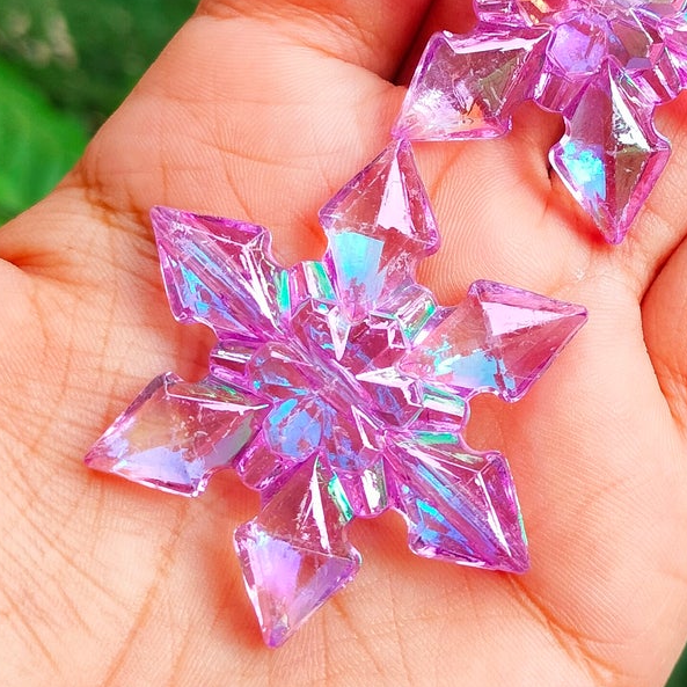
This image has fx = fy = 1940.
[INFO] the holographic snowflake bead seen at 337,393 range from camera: 8 inches
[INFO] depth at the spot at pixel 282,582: 7 inches
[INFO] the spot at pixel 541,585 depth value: 7 inches
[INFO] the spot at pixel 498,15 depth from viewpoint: 8 inches
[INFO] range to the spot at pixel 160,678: 7 inches
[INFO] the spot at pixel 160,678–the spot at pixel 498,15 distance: 3 inches
